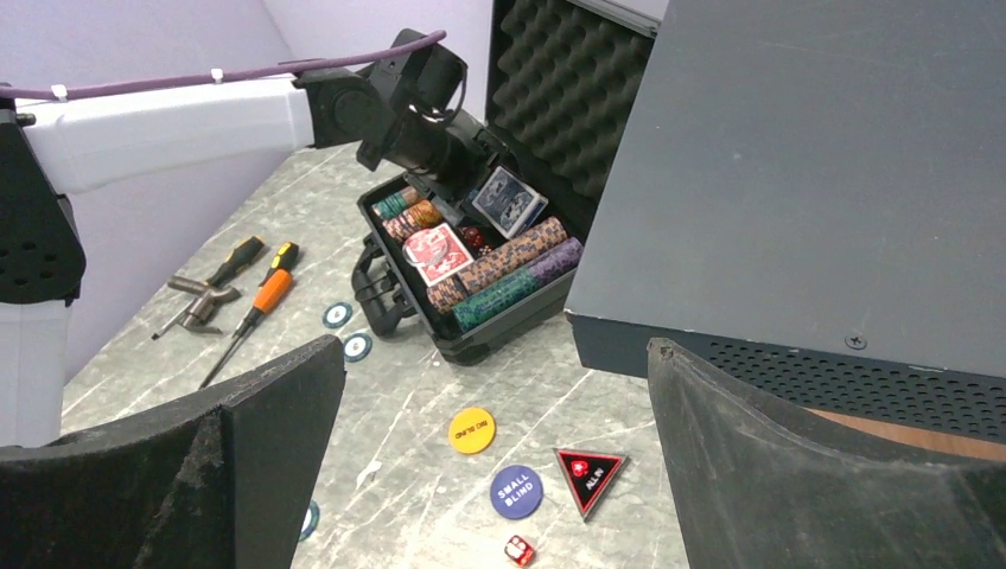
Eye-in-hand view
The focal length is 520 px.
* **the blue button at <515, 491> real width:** 0.049 m.
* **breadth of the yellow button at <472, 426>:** 0.048 m.
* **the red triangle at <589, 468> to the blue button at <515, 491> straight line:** 0.070 m.
